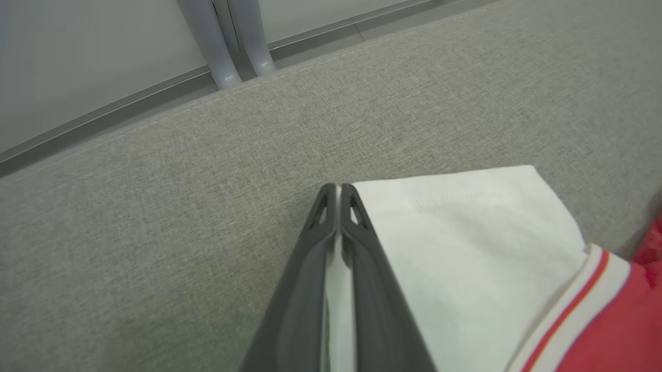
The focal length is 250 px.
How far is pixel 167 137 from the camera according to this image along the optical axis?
0.128 meters

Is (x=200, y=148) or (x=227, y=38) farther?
(x=227, y=38)

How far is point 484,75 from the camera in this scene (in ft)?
0.541

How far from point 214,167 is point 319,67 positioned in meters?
0.087

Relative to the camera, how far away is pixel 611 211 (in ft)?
0.457

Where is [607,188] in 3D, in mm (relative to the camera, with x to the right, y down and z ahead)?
(167, 7, 144)

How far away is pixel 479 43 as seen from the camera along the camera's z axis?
0.180m

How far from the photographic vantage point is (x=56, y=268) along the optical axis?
99mm

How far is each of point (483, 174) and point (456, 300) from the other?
0.205 feet

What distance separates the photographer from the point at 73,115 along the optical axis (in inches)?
15.32

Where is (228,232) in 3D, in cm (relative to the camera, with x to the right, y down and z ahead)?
(-4.6, 2.4, 11.1)

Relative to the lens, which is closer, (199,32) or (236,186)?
(236,186)

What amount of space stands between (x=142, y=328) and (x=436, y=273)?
0.403ft

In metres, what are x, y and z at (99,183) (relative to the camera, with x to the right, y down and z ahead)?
(-0.110, 0.003, 0.115)

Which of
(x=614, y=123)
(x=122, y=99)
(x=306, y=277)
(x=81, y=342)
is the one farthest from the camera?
(x=122, y=99)

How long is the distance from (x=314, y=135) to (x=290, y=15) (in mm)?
410

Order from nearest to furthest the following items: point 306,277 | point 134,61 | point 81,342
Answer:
point 306,277, point 81,342, point 134,61

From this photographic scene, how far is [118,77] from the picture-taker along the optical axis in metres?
0.376

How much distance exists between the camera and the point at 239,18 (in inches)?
15.39

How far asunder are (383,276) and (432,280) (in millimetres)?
57

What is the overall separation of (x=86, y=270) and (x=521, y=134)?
0.231 metres

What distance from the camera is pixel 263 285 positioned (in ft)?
0.343

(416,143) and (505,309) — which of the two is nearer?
(505,309)
